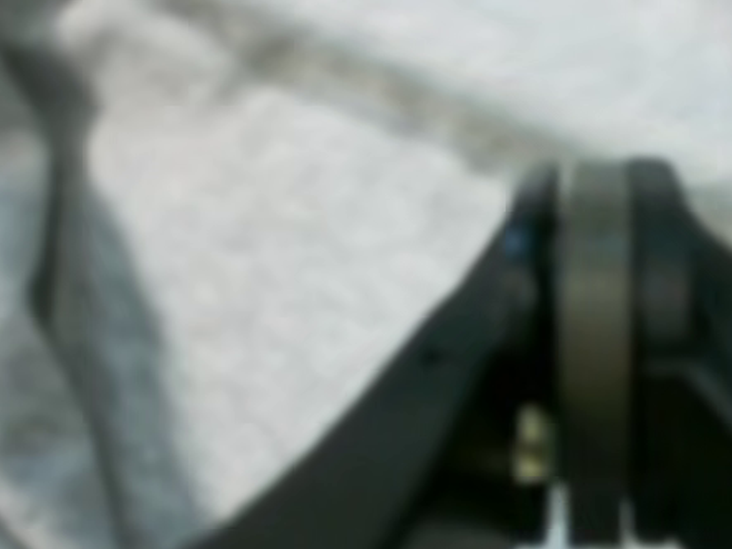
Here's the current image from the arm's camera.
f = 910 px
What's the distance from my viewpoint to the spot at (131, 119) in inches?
about 7.2 inches

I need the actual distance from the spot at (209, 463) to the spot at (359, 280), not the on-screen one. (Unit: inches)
about 1.8 inches

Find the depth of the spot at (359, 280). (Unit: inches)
about 6.6 inches

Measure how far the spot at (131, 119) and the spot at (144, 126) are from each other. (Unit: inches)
about 0.1 inches

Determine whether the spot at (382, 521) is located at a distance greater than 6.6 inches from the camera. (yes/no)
no

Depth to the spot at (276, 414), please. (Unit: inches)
about 6.9 inches

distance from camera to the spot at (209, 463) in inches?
about 7.1 inches

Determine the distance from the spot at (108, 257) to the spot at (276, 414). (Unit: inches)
about 1.7 inches

